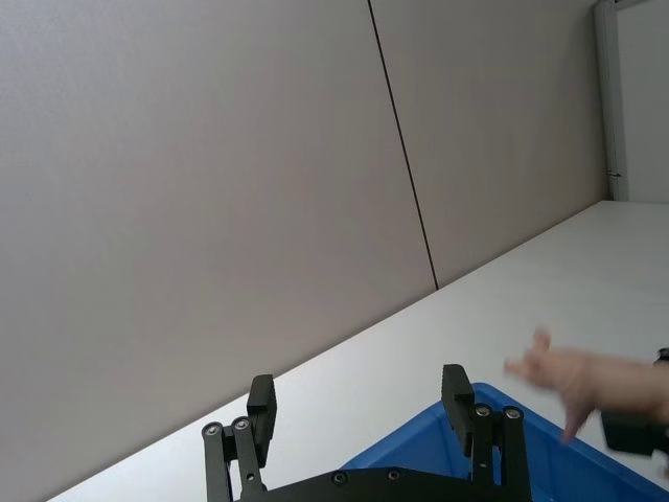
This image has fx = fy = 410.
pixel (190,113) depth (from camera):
454 mm
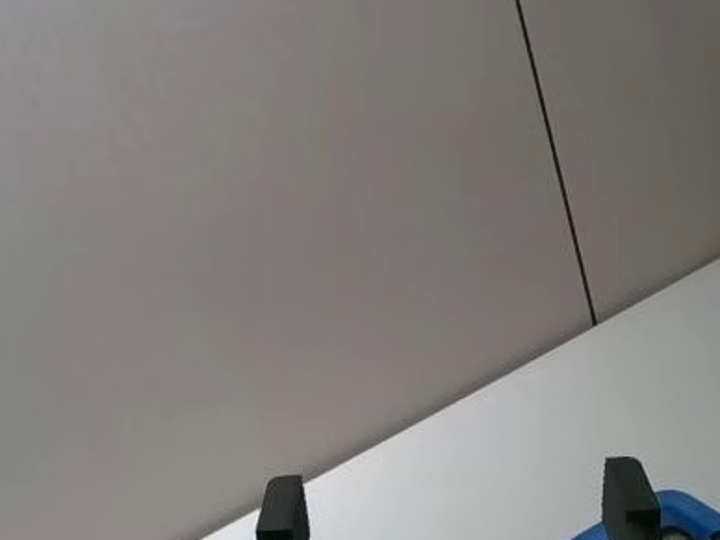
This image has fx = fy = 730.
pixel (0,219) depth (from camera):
438 mm
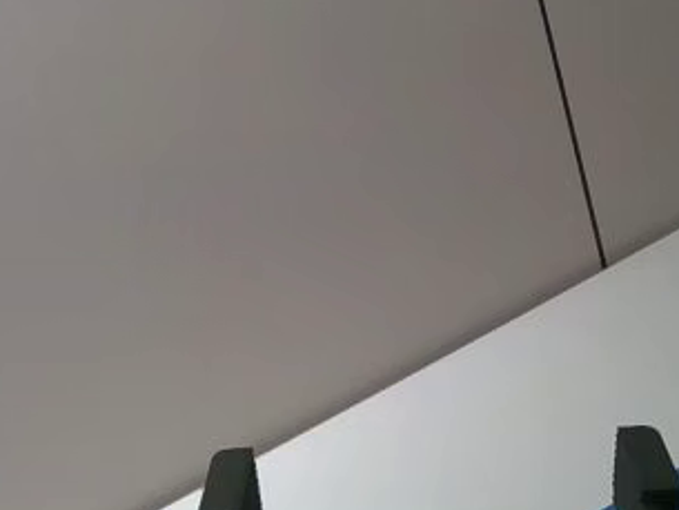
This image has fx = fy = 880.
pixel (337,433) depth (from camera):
555 mm
